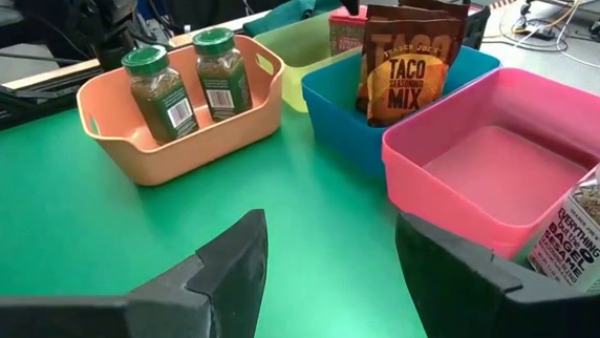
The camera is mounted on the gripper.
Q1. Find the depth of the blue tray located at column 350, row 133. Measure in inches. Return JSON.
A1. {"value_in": 12.8}

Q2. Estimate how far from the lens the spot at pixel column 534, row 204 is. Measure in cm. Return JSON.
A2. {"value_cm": 29.3}

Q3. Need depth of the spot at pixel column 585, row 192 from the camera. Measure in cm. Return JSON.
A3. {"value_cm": 19.9}

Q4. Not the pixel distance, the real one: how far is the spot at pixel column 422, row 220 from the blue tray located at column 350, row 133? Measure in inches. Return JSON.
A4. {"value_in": 9.1}

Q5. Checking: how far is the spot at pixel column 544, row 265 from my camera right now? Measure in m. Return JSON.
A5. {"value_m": 0.238}

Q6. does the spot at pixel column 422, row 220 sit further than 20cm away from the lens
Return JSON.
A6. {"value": false}

